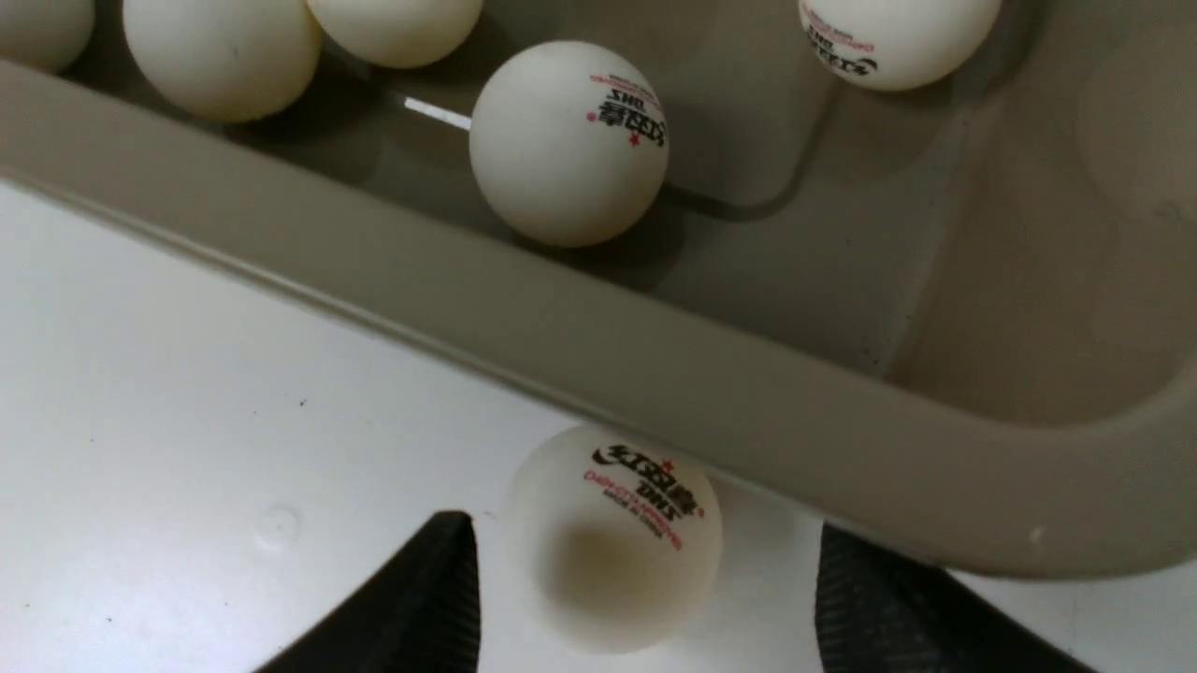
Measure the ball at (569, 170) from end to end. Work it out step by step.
Physical size ≈ 3.9 cm
Endpoints: (569, 41), (569, 247)
Apparent size = 247 - 41 = 206 px
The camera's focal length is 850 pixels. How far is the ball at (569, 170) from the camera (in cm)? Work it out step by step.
Distance = focal length · physical size / apparent size = 850 · 3.9 / 206 = 16.1 cm
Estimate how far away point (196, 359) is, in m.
0.20
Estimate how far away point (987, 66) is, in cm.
19.2
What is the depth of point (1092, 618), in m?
0.16
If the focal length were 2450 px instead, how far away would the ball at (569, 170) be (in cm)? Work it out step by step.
Distance = focal length · physical size / apparent size = 2450 · 3.9 / 206 = 46.4 cm
